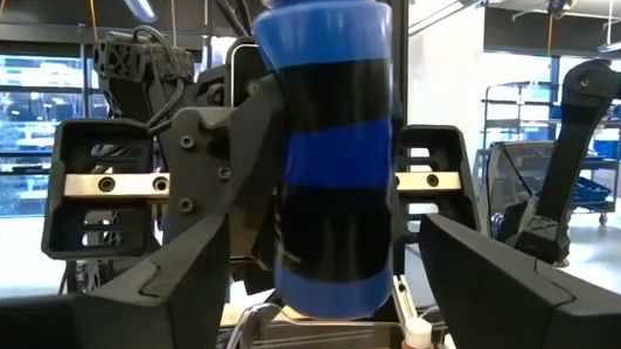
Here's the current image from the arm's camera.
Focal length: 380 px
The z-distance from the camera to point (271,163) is 9 cm.
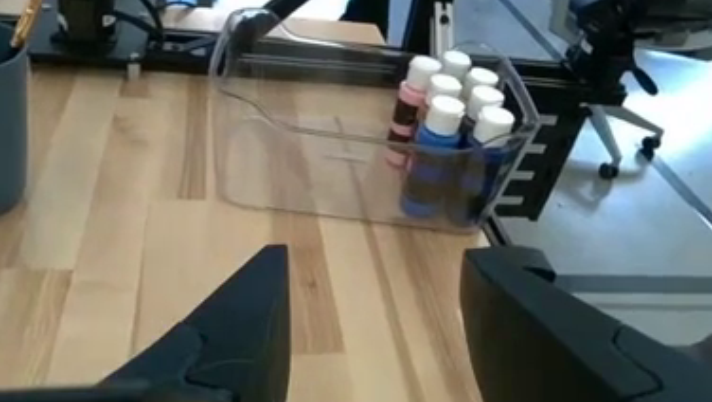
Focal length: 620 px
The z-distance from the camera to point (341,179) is 48 cm.
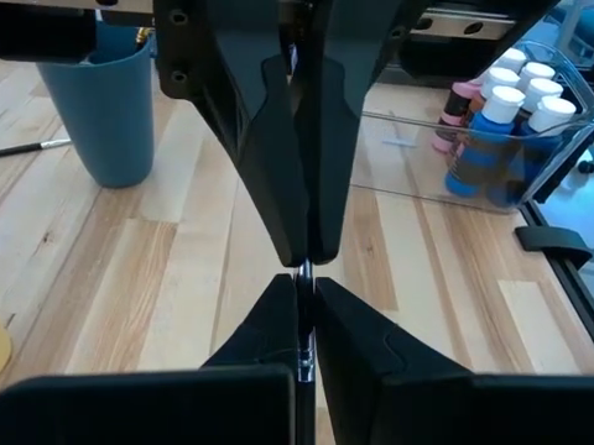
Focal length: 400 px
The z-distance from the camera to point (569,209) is 176 cm.
